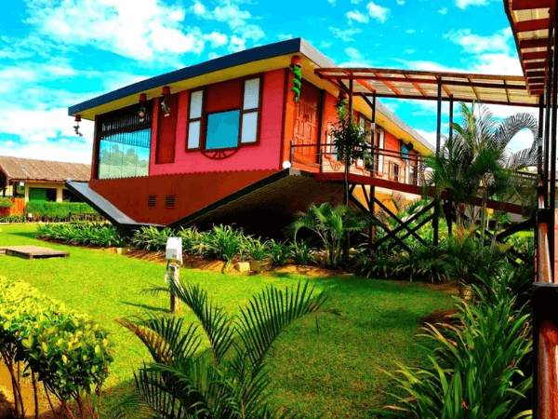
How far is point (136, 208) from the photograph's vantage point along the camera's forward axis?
15.0 metres

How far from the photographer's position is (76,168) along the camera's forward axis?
36.6 m

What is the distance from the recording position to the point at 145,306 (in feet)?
20.0

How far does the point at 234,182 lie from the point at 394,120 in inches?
348

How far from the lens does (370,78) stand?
1009cm

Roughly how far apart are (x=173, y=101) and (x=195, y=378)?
13133 mm

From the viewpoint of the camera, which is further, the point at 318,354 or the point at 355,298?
the point at 355,298

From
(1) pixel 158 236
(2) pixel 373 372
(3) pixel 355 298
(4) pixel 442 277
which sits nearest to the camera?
(2) pixel 373 372

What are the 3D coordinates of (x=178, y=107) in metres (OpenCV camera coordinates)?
(-3.27, -3.30, 14.09)

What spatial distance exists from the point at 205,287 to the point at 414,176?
40.4 feet

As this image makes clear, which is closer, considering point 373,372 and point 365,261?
point 373,372

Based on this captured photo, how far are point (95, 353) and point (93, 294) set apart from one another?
5067 millimetres

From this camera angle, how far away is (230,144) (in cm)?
1236

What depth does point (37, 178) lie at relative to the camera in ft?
103

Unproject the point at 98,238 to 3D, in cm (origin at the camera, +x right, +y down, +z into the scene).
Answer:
(-570, 92, 1373)

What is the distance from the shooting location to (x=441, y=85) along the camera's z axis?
9969mm

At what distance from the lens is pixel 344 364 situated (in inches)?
169

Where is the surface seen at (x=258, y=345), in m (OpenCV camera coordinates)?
(-0.13, 0.88, 2.80)

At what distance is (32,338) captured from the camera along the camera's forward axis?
2.62m

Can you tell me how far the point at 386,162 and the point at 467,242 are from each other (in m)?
9.53

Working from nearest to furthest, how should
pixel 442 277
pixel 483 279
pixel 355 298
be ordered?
pixel 483 279
pixel 355 298
pixel 442 277

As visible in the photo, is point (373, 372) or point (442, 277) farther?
point (442, 277)

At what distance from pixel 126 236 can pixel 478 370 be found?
506 inches
